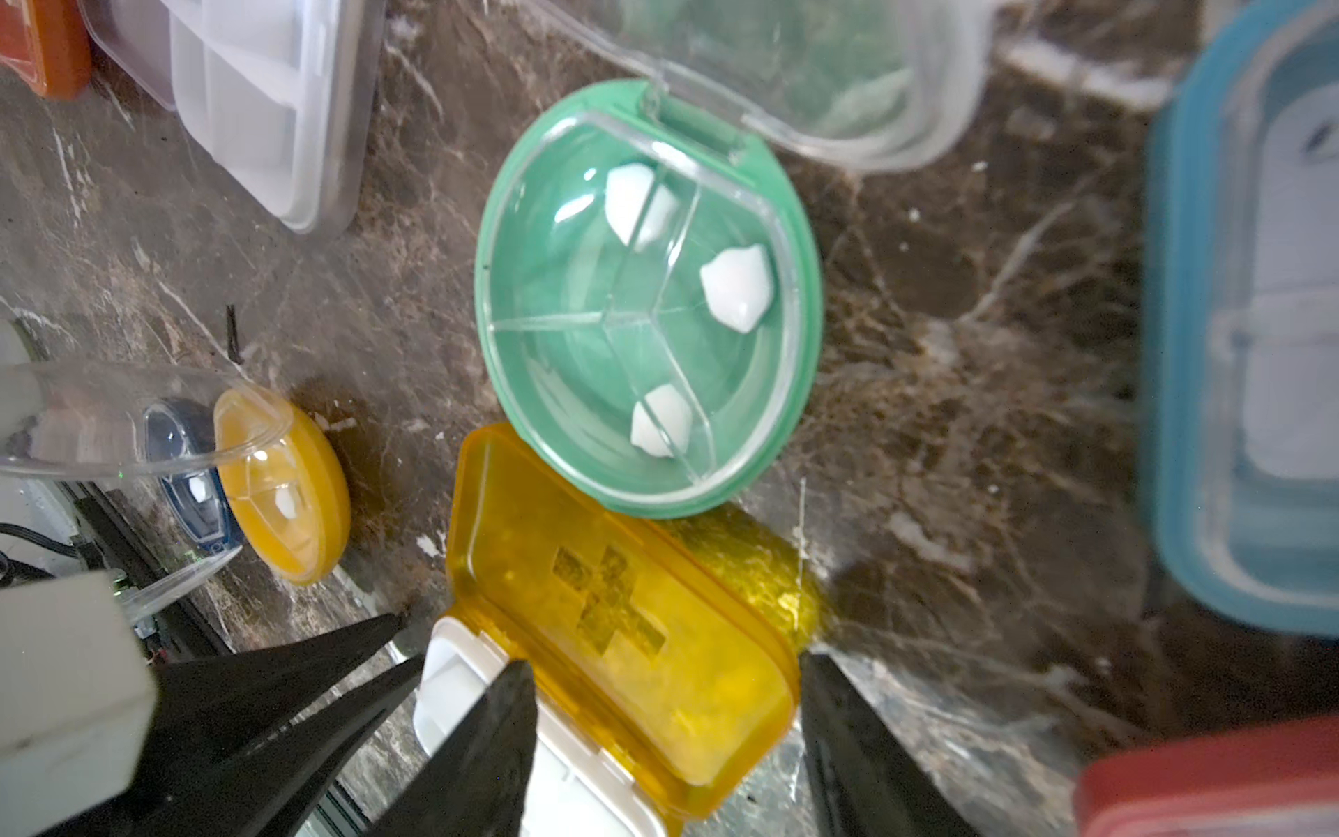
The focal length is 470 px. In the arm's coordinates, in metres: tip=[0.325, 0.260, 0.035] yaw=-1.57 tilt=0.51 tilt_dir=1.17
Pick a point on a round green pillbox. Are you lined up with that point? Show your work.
Round green pillbox: at (645, 304)
Spot straight below the gripper: (712, 615)
Gap right in the image ≈ -0.015 m
Gap up in the image ≈ 0.069 m
Image right, in the arm's axes = (cos(yaw), sin(yaw)) = (cos(-1.57), sin(-1.57)) = (0.001, -1.000)
Image up, in the arm's axes = (-sin(yaw), cos(yaw)) = (1.000, 0.001)
Move = gap right * image right + gap up * image up = -0.015 * (0.001, -1.000) + 0.069 * (1.000, 0.001) = (0.069, 0.015) m
Target = tip + move = (0.325, 0.260) + (0.069, 0.015) = (0.394, 0.275) m
Distance to move = sqrt(0.069^2 + 0.015^2) = 0.071 m
Lined up (within 0.02 m)? 0.071 >= 0.02, so no
